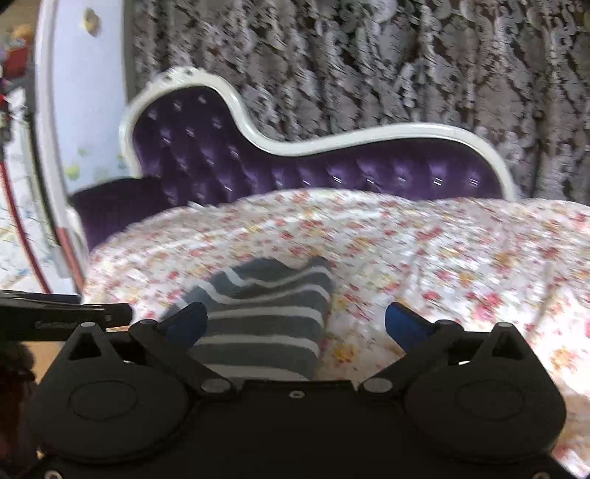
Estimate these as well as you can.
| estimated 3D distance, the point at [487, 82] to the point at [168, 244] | 34.7 inches |
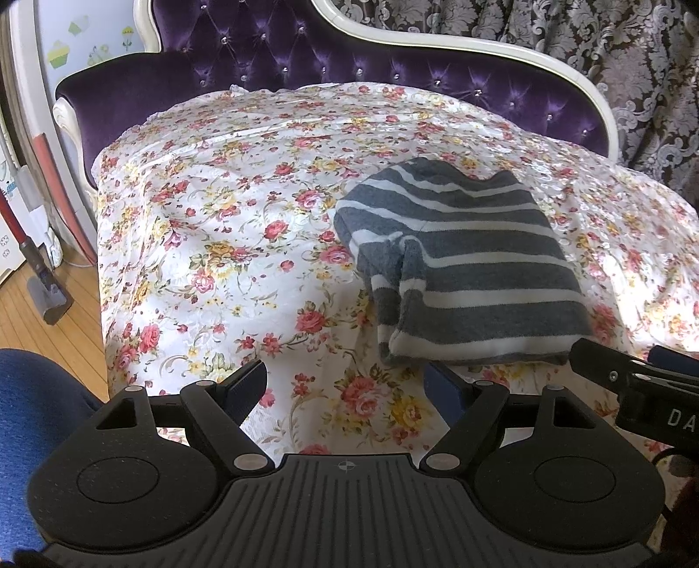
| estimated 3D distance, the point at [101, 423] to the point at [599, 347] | 7.5 inches |
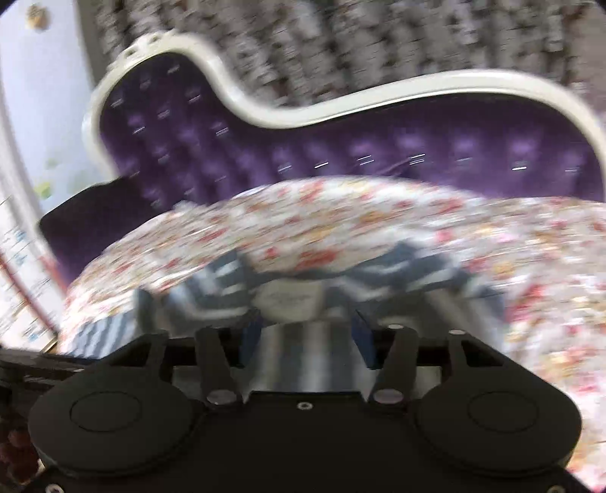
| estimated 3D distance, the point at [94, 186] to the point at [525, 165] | 39.2 inches |
